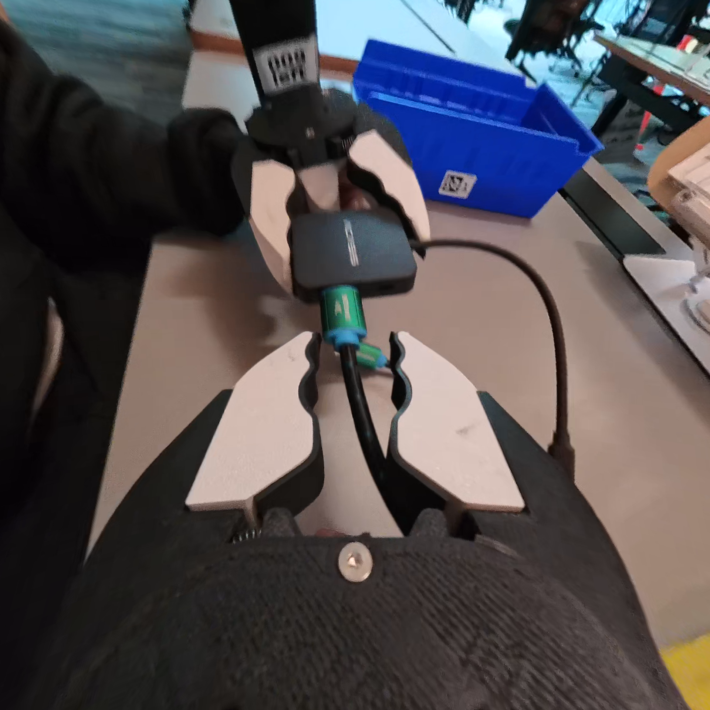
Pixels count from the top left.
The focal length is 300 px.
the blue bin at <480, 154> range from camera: 14 inches
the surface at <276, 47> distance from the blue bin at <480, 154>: 11 inches
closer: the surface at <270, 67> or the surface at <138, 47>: the surface at <270, 67>
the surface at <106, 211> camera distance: 10 inches
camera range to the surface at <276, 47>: 7 inches
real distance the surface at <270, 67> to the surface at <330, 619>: 10 inches
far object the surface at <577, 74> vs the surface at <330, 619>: the surface at <577, 74>
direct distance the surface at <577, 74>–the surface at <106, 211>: 240 inches
